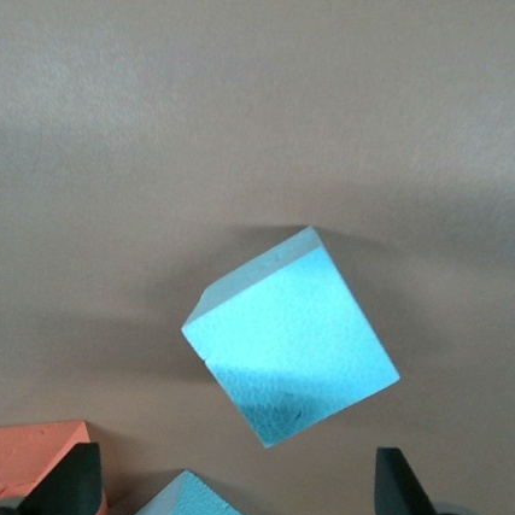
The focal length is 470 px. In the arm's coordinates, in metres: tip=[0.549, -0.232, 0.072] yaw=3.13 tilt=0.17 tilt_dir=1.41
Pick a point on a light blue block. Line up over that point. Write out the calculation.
Light blue block: at (288, 337)
Going straight down, the gripper lands at: (251, 376)
Offset right in the image ≈ 0.018 m
Offset up in the image ≈ 0.044 m
Image right, in the arm's axes = (cos(yaw), sin(yaw)) = (cos(3.13), sin(3.13)) = (-1.000, 0.012)
Image up, in the arm's axes = (-sin(yaw), cos(yaw)) = (-0.012, -1.000)
Move = offset right · image right + offset up · image up = 0.018 · (-1.000, 0.012) + 0.044 · (-0.012, -1.000) = (-0.019, -0.044) m
Target = tip + move = (0.549, -0.232) + (-0.019, -0.044) = (0.530, -0.276) m
Distance to move = √((-0.019)² + (-0.044)²) = 0.048 m
Lined up to begin with (within 0.02 m)? 0.048 ≥ 0.02, so no
